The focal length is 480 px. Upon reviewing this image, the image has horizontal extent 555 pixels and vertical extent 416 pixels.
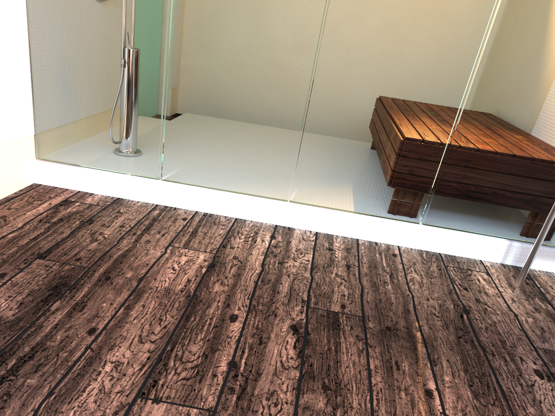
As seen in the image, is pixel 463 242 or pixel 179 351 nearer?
pixel 179 351

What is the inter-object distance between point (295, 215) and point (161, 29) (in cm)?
108

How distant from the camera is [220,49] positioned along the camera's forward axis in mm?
2201

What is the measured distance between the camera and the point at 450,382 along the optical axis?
154 cm

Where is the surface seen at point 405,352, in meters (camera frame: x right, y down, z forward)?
(0.44, 0.43, 1.64)

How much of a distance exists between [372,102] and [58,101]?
5.03 feet

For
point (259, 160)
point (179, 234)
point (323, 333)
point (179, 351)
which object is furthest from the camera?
point (259, 160)

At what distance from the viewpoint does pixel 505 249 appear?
2.42 metres

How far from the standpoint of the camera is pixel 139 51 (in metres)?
2.24

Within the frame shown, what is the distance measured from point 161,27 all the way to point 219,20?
27 centimetres

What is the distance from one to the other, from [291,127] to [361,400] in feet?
4.41

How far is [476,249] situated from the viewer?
7.99 ft

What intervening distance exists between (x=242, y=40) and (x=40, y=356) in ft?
5.08

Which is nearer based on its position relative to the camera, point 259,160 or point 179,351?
point 179,351

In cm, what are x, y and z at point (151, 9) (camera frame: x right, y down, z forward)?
(-57, -98, 217)

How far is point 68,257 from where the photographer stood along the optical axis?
1.90 meters

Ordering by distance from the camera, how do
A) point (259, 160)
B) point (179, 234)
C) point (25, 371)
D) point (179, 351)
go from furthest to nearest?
point (259, 160), point (179, 234), point (179, 351), point (25, 371)

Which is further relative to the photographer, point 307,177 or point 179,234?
point 307,177

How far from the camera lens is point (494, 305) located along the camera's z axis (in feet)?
6.69

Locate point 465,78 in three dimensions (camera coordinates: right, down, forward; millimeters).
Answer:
(831, -659, 2125)

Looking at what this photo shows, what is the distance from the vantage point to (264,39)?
2.16 meters

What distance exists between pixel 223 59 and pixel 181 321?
1245 millimetres

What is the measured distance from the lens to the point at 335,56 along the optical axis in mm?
2153
